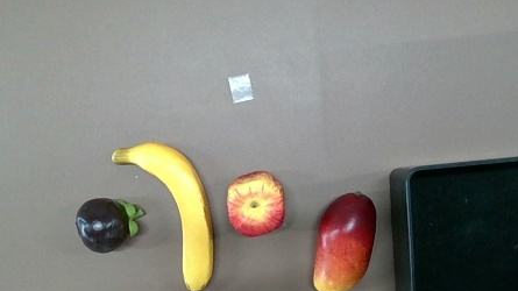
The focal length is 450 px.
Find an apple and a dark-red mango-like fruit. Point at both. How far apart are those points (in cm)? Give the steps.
Apple: pixel (256, 191), depth ≈ 47.8 cm
Dark-red mango-like fruit: pixel (347, 226), depth ≈ 48.9 cm
Offset in the image plane ≈ 10.5 cm
Depth offset = 48.9 − 47.8 = 1.1 cm
Distance = √(offset in the image plane² + depth offset²) = √(10.5² + 1.1²) = 10.6 cm
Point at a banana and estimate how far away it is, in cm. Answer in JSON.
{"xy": [161, 161], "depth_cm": 50.3}
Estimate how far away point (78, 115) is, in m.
0.525
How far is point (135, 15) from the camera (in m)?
0.507
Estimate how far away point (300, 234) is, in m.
0.546
